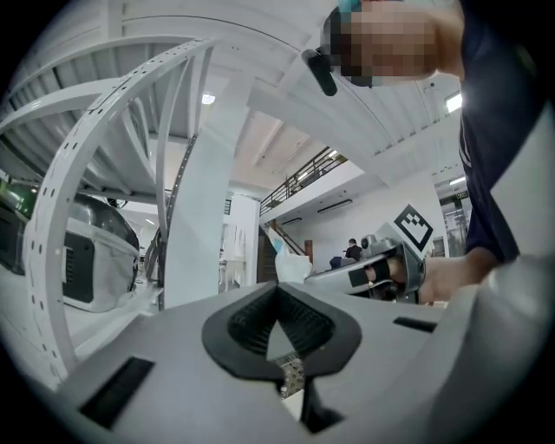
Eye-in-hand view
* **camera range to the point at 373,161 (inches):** 79
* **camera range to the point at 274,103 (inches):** 41
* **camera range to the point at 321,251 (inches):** 167
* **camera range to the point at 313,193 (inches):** 133
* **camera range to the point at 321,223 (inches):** 174
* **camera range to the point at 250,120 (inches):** 147
